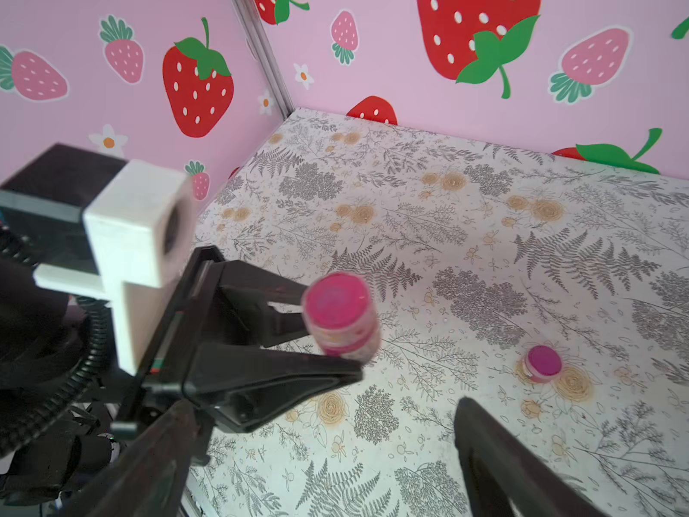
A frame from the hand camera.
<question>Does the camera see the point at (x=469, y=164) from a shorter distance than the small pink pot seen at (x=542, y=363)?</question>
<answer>no</answer>
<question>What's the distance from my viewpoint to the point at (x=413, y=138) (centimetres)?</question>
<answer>62.9 centimetres</answer>
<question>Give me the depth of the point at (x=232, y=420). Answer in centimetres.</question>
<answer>14.0 centimetres</answer>
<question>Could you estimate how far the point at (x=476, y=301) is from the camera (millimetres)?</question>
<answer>432 millimetres</answer>
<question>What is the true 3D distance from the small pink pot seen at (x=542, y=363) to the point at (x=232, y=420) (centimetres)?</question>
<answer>34.5 centimetres</answer>
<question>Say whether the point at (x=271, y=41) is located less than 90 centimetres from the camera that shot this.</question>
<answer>yes</answer>
